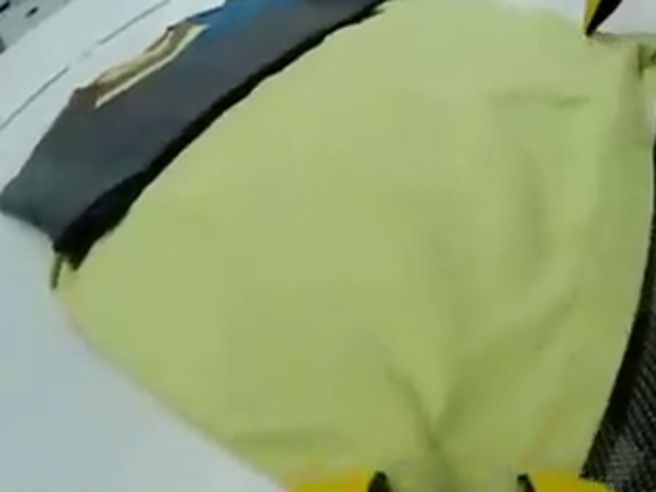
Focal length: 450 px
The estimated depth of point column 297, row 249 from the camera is 18.6 centimetres.
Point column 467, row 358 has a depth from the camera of 14.1 centimetres.
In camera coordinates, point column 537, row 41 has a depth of 27.7 centimetres.
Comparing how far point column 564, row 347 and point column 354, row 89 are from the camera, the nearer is point column 564, row 347.
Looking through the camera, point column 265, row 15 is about 36.5 centimetres away.
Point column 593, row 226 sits 16.5 centimetres from the camera.
